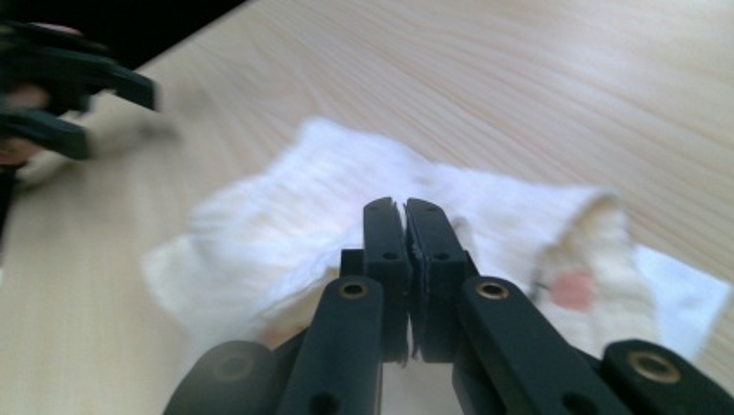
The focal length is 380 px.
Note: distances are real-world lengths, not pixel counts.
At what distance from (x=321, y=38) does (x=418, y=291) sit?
0.990 feet

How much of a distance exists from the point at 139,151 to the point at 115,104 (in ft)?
0.427

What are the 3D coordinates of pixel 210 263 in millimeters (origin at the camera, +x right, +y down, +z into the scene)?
(-86, 31, 207)

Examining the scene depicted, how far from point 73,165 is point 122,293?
0.670 ft

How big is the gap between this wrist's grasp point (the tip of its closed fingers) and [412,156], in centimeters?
9.9

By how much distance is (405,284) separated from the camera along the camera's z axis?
3.16 inches

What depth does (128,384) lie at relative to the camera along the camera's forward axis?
178mm

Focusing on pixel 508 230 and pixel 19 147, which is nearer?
pixel 508 230

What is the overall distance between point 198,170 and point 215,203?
0.051 m

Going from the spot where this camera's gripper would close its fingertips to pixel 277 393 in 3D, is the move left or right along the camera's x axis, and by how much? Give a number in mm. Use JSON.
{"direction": "left", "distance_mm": 22}

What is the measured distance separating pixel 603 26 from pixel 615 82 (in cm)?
5.2

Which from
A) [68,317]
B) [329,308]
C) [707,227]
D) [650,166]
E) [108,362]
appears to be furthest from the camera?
[68,317]

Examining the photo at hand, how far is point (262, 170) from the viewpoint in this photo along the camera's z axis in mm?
244

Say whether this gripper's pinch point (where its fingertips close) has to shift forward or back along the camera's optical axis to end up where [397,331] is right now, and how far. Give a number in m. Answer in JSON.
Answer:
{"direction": "back", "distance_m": 0.031}

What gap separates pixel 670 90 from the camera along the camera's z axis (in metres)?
0.178

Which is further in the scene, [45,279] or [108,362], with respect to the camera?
[45,279]

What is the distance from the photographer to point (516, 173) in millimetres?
178

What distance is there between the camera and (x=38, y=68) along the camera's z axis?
0.270 metres

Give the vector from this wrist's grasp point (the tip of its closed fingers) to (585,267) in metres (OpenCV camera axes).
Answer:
(0.066, 0.014, 0.015)

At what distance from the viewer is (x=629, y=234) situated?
0.473ft

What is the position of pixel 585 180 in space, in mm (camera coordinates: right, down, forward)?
(96, -12, 164)

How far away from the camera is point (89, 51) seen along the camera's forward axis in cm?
29.5

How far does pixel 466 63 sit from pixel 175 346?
0.233 meters

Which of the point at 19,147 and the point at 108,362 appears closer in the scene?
the point at 108,362

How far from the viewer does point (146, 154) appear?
0.313m

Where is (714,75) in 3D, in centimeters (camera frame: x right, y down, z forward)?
(16.2, -6.2, 17.5)

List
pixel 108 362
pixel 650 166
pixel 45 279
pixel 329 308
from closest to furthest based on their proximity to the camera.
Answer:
pixel 329 308
pixel 650 166
pixel 108 362
pixel 45 279
